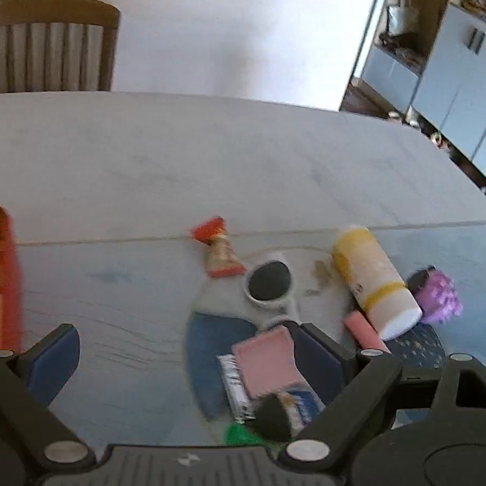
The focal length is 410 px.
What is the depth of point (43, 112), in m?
0.52
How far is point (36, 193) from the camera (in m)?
0.40
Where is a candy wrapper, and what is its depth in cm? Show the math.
Pixel: (223, 263)
Endpoints: (204, 222), (228, 276)
Size in the image = sqrt((228 - 204)^2 + (276 - 222)^2) = 59 px
Actual size: about 5.3 cm
Depth = focal length * actual size / size in the image = 410 * 5.3 / 59 = 36.8 cm
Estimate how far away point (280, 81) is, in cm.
132.5
